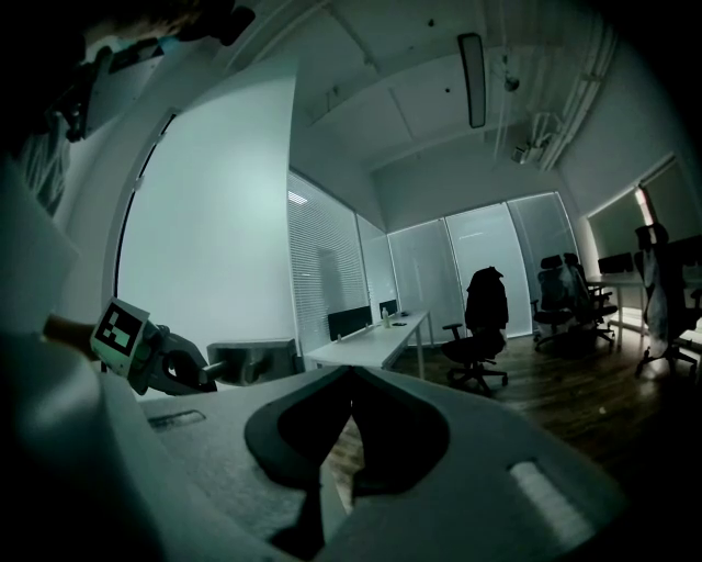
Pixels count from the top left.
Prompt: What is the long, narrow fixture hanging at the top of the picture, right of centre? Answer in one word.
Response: Light

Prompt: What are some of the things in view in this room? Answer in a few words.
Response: Desks, office chairs, monitors, blinds, a ceiling light, gripper jaws

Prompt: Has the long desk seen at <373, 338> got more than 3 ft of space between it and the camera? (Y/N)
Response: Y

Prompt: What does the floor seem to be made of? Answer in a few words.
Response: Dark wood planks

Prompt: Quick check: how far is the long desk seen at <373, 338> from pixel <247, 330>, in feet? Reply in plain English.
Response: A string stretched from the long desk seen at <373, 338> to pixel <247, 330> would measure 3.0 ft.

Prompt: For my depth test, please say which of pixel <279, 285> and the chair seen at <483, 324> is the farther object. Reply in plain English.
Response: Between pixel <279, 285> and the chair seen at <483, 324>, the greater distance from the camera belongs to the chair seen at <483, 324>.

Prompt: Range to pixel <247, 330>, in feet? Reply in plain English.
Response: In this image, the depth of pixel <247, 330> is roughly 2.6 ft.

